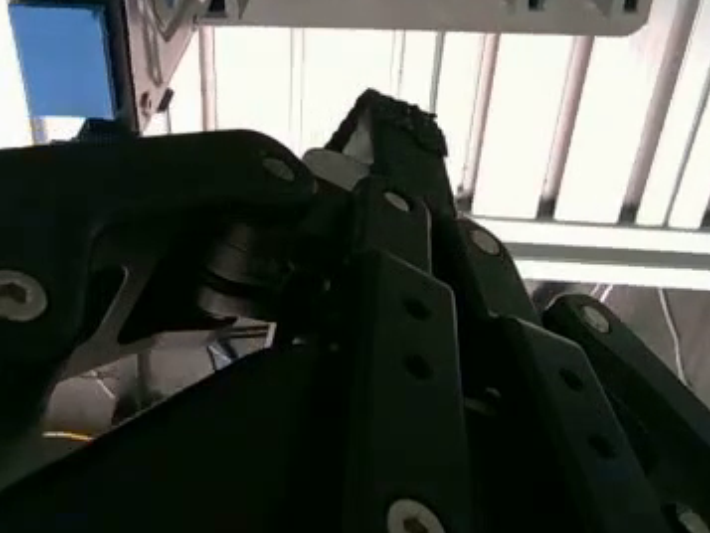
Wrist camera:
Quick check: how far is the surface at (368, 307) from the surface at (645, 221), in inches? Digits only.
12.9

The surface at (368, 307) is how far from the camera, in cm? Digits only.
9.0

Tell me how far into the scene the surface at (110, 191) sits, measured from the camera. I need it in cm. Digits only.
9.0

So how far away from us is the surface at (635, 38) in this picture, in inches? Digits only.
12.9

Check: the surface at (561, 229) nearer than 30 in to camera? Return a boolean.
true

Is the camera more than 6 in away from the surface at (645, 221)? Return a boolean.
true

